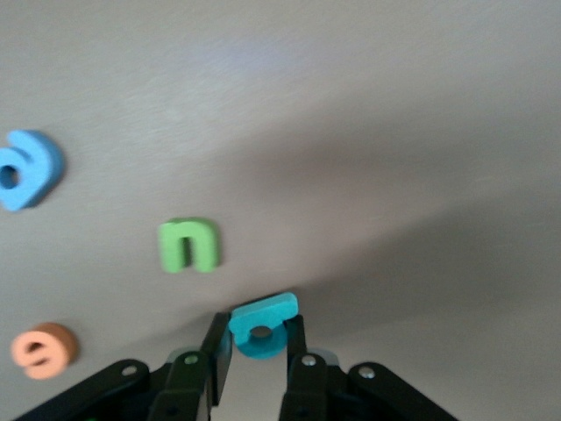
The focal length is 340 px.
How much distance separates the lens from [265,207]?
155 millimetres

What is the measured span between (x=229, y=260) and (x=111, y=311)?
6.5 cm

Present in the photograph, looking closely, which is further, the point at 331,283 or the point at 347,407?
the point at 331,283

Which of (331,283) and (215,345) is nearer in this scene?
(215,345)

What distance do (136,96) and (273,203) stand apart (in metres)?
0.076

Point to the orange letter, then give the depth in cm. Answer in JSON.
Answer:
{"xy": [39, 349], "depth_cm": 16.4}

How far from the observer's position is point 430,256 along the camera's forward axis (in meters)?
0.158

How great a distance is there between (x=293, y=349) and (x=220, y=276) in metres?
0.053

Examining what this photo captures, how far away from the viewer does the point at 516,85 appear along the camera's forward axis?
142mm

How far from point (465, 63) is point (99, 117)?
15.9 centimetres

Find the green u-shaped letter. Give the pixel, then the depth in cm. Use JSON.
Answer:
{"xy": [188, 244], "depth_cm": 15.8}

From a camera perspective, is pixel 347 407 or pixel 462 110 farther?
pixel 462 110

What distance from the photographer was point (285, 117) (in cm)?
14.7

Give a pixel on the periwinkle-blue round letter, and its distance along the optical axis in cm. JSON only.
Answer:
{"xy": [27, 169], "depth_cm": 14.2}

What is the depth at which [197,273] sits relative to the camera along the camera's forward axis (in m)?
0.162

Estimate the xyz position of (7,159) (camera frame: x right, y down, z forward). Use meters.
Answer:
(-0.116, -0.022, 0.141)

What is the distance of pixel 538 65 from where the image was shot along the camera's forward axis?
14.1cm

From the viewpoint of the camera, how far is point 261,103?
0.480 ft

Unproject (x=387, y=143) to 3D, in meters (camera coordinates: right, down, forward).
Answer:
(0.046, -0.030, 0.149)

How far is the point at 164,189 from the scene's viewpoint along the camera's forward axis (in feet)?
0.506
